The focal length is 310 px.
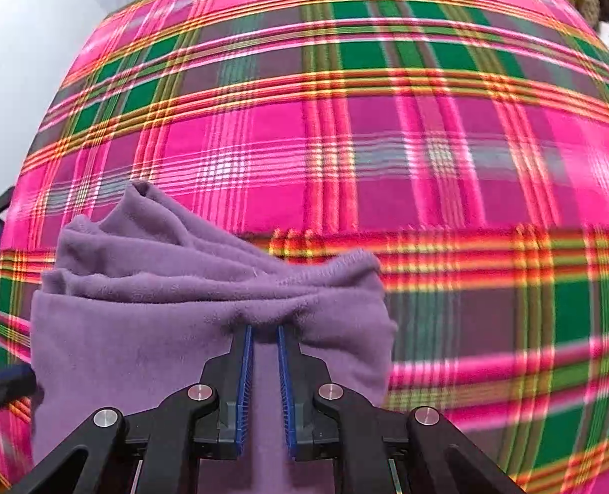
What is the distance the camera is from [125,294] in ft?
0.455

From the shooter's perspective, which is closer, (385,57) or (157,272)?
(157,272)

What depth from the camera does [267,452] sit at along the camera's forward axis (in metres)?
0.107

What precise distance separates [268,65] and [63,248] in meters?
0.206

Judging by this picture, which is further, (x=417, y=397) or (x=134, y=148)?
(x=134, y=148)

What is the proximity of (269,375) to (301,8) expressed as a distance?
30.9 centimetres

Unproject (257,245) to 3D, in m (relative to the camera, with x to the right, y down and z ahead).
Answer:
(-0.026, -0.001, 0.172)

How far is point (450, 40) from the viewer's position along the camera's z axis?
0.649ft

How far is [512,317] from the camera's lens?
13.8 centimetres

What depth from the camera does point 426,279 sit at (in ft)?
0.500

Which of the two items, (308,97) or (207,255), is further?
(308,97)

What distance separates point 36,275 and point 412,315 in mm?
304

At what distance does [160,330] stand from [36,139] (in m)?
0.357

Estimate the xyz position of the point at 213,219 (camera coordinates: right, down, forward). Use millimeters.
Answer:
(-55, -17, 182)

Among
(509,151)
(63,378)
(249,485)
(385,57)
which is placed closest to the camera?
(249,485)

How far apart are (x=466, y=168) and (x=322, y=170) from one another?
0.294 feet

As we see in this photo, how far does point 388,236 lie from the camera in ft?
0.531

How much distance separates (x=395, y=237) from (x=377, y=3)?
0.239m

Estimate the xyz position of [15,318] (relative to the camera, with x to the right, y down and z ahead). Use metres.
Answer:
(-0.280, 0.071, 0.197)

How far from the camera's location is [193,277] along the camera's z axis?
0.440 feet

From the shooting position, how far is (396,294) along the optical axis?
153mm

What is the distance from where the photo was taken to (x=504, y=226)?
0.152m

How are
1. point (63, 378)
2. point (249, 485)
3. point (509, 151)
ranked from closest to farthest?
point (249, 485) → point (63, 378) → point (509, 151)
